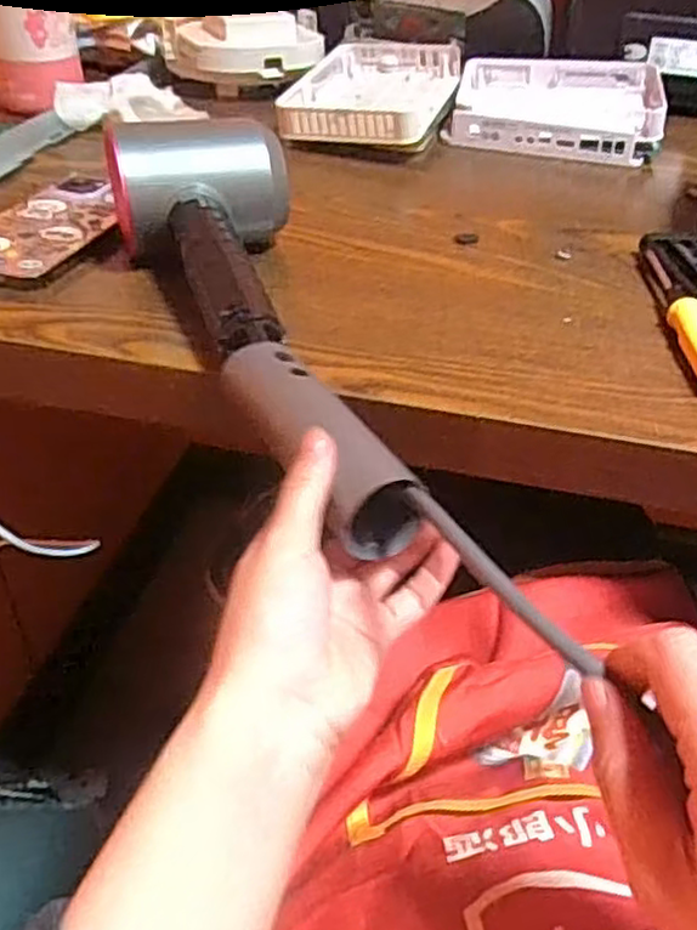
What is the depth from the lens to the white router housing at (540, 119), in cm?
74.1
